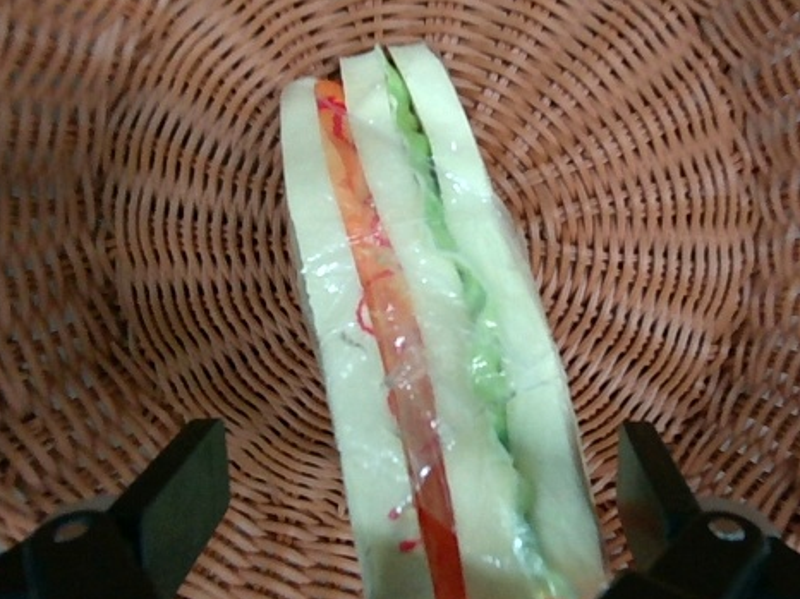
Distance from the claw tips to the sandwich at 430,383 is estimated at 3.3 centimetres.
